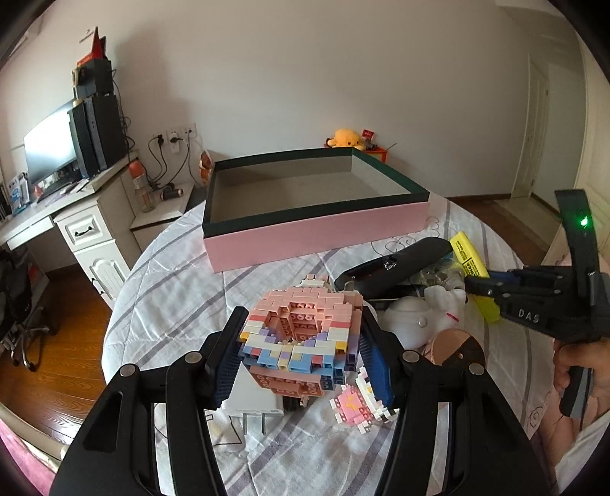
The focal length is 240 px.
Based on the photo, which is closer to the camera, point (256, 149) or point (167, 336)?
point (167, 336)

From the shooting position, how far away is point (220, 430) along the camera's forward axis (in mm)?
119

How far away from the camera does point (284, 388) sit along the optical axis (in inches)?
3.46

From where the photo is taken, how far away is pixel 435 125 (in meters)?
1.376

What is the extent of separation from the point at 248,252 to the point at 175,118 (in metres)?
1.196

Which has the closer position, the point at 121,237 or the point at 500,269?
the point at 500,269

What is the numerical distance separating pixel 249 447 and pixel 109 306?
1308 mm

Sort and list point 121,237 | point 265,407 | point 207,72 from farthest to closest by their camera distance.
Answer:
point 207,72, point 121,237, point 265,407

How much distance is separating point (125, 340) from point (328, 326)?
0.204 m

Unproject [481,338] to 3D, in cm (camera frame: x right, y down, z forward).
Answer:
(17.0, 8.1, 15.9)

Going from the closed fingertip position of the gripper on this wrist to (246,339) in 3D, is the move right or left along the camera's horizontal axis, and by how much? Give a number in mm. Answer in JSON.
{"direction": "left", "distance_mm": 21}

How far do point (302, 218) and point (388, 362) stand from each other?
0.182 metres

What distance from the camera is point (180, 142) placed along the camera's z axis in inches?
41.99

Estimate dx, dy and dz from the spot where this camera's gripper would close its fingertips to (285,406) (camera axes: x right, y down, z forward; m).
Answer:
(-0.009, 0.069, 0.001)

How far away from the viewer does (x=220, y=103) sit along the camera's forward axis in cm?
101.8

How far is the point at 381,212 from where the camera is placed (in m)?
0.260

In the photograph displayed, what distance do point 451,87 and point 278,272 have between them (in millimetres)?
1994

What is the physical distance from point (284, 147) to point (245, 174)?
964 mm

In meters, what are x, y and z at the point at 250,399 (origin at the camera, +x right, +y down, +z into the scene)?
(-0.031, 0.094, 0.125)

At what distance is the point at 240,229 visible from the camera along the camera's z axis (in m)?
0.227

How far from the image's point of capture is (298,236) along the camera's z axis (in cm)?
24.9

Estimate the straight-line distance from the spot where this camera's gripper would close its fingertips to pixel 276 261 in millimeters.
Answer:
134

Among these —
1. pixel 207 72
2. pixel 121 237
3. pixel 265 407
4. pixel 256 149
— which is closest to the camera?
pixel 265 407

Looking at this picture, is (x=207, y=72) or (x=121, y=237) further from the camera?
(x=207, y=72)

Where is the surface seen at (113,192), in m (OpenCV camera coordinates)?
(-0.809, -0.257, 0.768)

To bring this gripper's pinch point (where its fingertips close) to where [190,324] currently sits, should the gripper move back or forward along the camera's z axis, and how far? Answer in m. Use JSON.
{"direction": "forward", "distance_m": 0.061}

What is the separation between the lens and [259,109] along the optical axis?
109.7 centimetres
